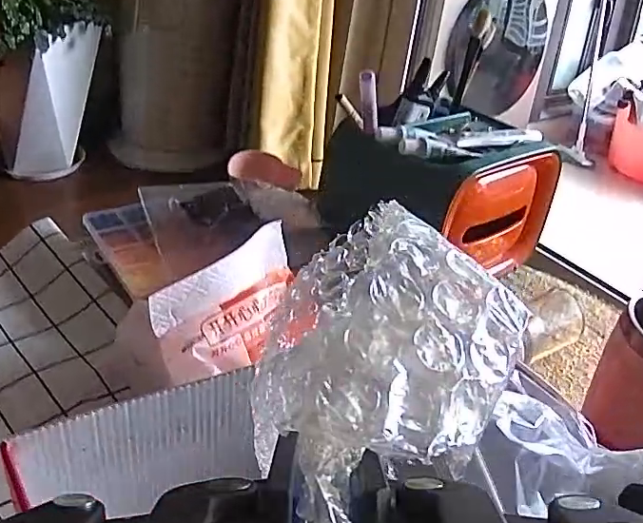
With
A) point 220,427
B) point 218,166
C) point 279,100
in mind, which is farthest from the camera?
point 218,166

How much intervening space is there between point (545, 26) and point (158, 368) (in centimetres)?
207.3

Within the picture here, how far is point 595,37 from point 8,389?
109.27 inches

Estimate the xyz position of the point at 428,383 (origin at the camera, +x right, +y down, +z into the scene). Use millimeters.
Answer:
(22, 25, 145)

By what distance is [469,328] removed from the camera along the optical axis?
0.15 meters

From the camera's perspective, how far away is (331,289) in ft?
0.52

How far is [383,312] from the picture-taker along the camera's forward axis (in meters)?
0.15

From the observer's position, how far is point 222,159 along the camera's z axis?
75.56 inches

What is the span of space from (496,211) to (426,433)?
1.597 feet

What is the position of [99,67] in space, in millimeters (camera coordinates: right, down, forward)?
(-604, -529, 1830)

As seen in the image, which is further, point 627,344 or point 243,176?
point 243,176

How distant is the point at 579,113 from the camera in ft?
8.74

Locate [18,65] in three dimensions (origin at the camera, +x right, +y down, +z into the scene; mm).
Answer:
(-712, -465, 1529)

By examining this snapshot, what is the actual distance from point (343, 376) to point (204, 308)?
0.32m

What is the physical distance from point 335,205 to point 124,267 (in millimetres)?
189

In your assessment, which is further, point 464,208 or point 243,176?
point 243,176

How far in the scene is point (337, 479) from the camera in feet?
0.44

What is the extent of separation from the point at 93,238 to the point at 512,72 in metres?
1.82

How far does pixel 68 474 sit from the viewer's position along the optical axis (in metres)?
0.33

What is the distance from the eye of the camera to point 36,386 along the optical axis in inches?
18.32

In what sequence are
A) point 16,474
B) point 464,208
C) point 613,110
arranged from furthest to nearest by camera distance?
1. point 613,110
2. point 464,208
3. point 16,474

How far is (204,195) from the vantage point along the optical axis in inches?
24.31

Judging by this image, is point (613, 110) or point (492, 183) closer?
point (492, 183)
